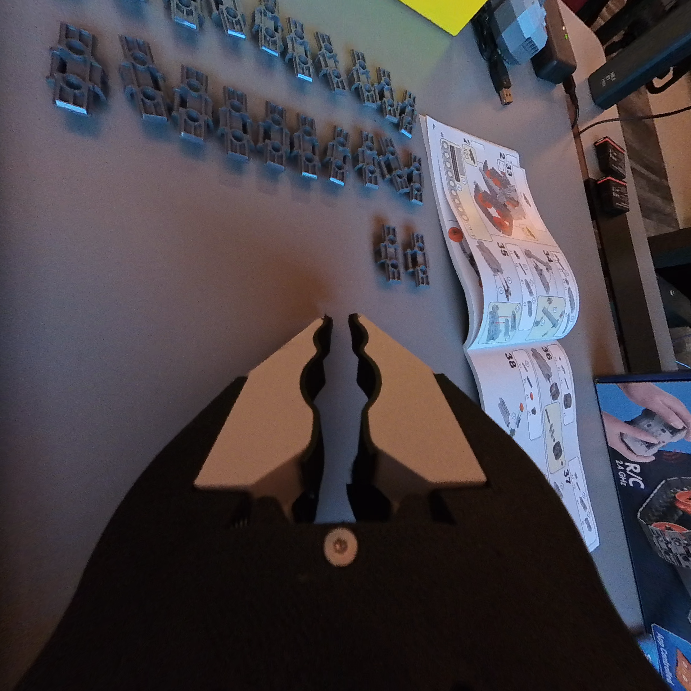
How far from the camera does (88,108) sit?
0.381ft

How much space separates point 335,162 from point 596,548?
0.37 meters

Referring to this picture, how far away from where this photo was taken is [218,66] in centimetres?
15.1

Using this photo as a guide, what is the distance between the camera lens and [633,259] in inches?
15.57

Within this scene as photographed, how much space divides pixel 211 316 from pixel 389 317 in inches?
4.02

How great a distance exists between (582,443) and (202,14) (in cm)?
40.6

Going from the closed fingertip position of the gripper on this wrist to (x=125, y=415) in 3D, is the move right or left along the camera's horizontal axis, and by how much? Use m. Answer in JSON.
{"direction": "left", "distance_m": 0.084}

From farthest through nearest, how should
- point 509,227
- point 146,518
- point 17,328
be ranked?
1. point 509,227
2. point 17,328
3. point 146,518

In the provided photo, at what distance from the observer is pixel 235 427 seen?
78mm

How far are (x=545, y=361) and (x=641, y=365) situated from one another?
0.747 ft

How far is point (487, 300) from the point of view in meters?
0.20

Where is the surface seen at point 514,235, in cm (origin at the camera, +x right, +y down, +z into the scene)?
(13.8, -9.0, 23.6)

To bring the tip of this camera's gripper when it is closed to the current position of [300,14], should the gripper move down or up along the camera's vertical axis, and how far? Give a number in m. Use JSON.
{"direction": "up", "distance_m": 0.195}

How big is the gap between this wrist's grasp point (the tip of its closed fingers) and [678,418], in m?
0.30

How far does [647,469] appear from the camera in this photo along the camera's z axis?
0.26 metres

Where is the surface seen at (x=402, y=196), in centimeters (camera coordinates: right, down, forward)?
(3.9, -10.4, 20.2)

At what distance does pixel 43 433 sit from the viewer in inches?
3.98

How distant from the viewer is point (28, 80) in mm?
113

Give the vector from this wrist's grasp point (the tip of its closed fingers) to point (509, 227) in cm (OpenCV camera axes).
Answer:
(13.7, -8.4, 8.6)

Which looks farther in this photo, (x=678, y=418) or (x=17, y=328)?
(x=678, y=418)

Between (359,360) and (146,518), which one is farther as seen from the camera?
(359,360)

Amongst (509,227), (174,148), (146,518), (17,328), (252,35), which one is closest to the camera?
(146,518)

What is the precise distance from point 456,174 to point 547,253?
0.341 feet

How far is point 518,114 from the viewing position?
11.75 inches

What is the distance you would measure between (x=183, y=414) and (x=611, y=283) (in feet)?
1.53

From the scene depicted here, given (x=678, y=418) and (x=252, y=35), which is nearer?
(x=252, y=35)

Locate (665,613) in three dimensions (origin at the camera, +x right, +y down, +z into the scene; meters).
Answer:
(0.281, 0.235, 0.255)
